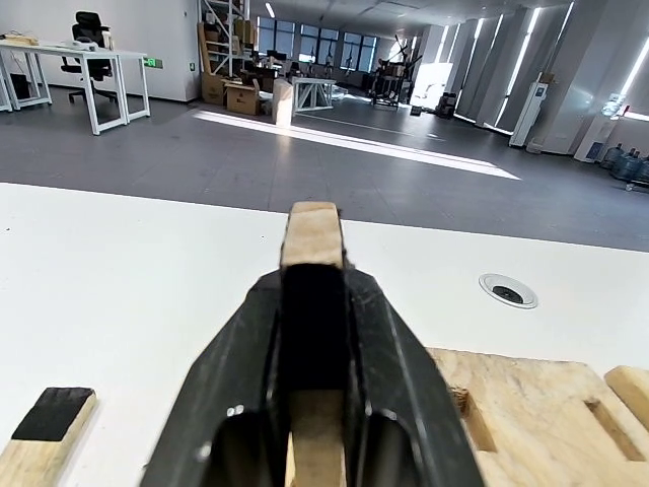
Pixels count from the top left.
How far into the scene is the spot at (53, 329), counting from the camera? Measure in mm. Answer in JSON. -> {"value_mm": 215}
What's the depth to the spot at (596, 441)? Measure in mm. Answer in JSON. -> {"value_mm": 167}
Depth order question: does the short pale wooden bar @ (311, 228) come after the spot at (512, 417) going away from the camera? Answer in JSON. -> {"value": false}
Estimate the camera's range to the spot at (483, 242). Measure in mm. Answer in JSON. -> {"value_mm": 426}
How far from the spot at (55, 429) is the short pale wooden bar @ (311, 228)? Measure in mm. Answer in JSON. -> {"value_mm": 171}
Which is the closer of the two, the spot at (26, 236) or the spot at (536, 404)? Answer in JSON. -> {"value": "spot at (536, 404)"}
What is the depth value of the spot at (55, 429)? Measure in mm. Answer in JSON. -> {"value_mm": 147}
